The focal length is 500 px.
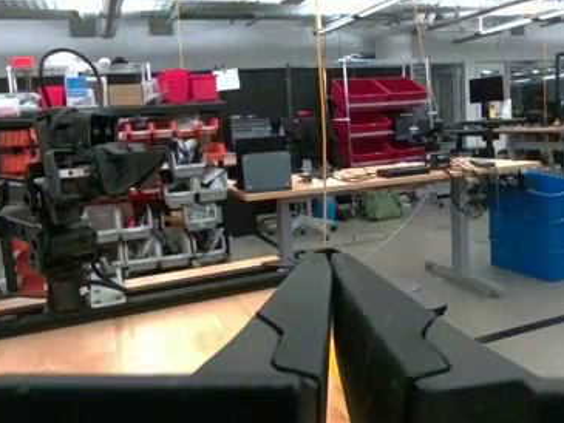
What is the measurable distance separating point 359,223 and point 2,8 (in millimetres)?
3725

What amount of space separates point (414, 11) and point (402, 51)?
41.5cm

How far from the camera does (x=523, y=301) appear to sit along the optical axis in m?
2.62

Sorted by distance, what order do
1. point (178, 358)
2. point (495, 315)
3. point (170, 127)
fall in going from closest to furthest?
1. point (178, 358)
2. point (170, 127)
3. point (495, 315)

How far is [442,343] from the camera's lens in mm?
67

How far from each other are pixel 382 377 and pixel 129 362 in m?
0.59

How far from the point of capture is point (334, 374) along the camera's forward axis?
0.54 metres

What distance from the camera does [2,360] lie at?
2.075 ft

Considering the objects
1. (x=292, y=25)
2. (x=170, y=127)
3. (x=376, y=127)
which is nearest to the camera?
(x=170, y=127)

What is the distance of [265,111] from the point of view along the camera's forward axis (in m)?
4.23

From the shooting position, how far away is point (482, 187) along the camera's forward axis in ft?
9.69

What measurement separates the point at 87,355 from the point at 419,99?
13.950 ft

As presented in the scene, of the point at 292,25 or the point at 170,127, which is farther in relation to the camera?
the point at 292,25

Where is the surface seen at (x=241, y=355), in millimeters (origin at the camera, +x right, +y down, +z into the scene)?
(-5, 18, 64)

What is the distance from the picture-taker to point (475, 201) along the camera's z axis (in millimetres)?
2928

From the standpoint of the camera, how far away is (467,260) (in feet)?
9.61

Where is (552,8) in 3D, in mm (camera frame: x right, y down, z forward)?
(2802, -2104, 5039)

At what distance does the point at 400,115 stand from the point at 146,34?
8.468 feet

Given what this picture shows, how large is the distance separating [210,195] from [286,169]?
1.157 feet

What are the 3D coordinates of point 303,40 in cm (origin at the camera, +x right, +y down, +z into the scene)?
(22.2, -173.7, 500.0)

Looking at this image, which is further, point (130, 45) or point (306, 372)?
point (130, 45)

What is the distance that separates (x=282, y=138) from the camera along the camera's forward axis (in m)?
2.19

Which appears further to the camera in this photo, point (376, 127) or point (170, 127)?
point (376, 127)
